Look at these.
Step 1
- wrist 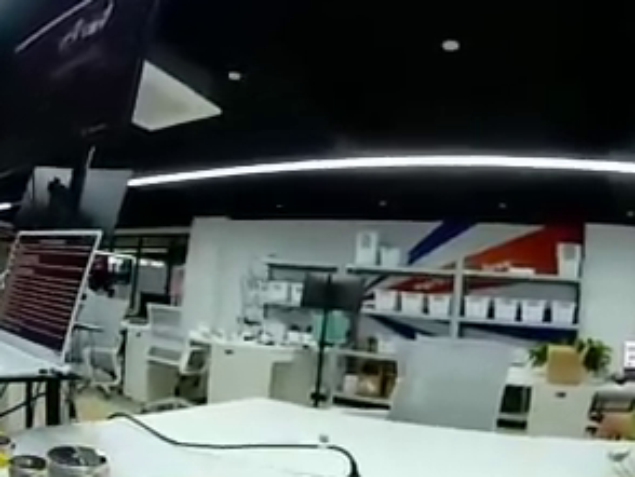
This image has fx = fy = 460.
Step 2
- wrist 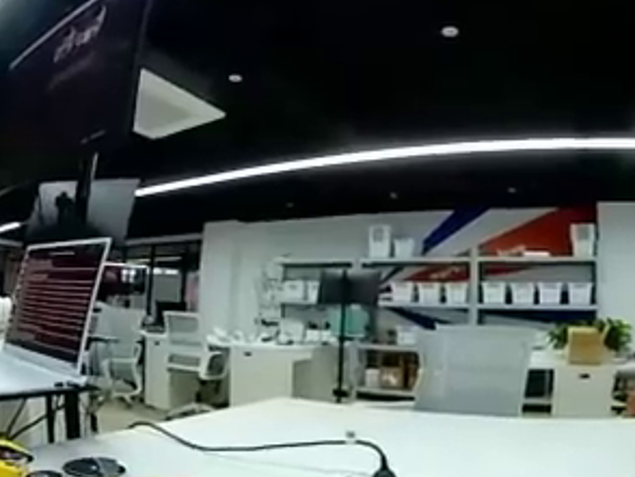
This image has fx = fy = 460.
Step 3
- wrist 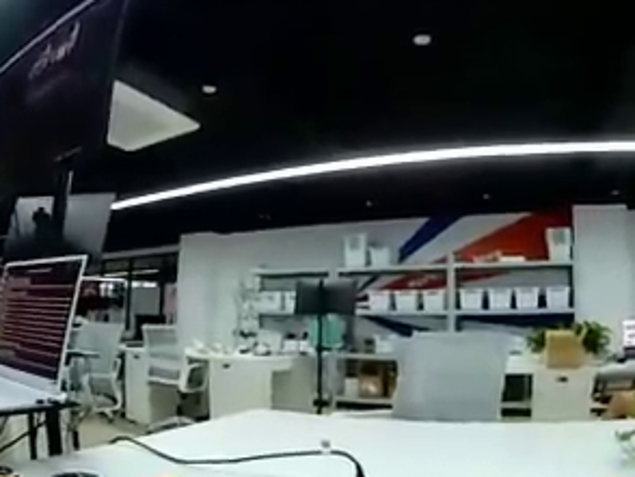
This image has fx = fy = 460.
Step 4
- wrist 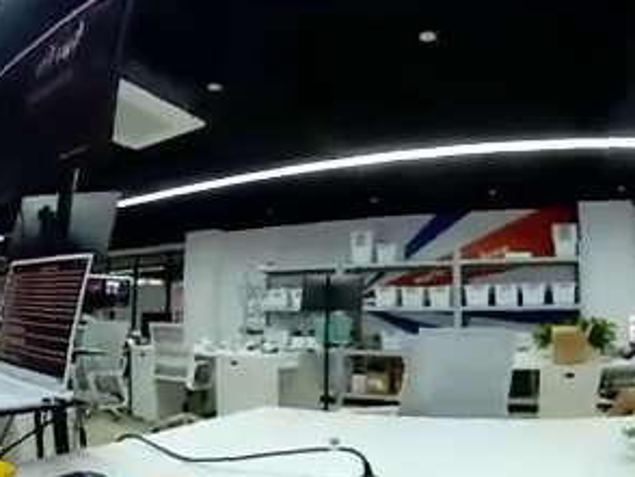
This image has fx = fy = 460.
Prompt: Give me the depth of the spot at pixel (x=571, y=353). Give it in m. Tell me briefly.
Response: 2.69 m from the camera.

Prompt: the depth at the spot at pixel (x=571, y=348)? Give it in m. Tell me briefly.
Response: I'd estimate 2.69 m.

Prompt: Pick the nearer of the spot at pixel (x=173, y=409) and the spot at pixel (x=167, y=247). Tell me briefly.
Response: The spot at pixel (x=173, y=409).

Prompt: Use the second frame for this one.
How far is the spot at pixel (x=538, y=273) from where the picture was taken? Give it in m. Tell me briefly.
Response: 4.83 m from the camera.

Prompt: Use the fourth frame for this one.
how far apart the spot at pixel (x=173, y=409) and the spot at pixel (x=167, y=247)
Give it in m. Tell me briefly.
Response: About 2.81 m apart.

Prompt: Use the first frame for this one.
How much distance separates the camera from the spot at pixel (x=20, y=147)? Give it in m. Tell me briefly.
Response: 0.81 m or so.

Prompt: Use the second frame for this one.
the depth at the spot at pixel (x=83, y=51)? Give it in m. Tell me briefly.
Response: Approximately 0.73 m.

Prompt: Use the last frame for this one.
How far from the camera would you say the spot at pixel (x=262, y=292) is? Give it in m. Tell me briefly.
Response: Its depth is about 6.04 m.

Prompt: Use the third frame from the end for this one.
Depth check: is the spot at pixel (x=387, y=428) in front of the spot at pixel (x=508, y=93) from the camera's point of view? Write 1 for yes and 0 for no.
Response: 1

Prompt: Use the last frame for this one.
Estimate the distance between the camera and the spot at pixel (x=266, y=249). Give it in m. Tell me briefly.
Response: 6.15 m or so.

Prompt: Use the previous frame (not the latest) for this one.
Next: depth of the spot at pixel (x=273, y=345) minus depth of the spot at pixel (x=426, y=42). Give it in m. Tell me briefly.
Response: by 3.21 m

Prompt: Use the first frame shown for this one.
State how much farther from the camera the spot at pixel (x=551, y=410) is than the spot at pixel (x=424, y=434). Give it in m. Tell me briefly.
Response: Depth difference is 1.52 m.

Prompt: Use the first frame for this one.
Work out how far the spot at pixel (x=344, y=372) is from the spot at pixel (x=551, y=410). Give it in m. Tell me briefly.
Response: Around 3.30 m, point to point.

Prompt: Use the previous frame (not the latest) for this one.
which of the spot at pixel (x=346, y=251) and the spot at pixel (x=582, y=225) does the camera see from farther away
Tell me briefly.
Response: I'd go with the spot at pixel (x=346, y=251).

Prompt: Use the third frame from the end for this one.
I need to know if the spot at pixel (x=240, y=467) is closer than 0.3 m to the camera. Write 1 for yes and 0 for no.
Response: 0

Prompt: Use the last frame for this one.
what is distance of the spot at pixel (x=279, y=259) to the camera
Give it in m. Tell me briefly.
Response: That's 6.10 m.

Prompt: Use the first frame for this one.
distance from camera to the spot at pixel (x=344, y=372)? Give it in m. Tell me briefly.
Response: Somewhere near 5.56 m.

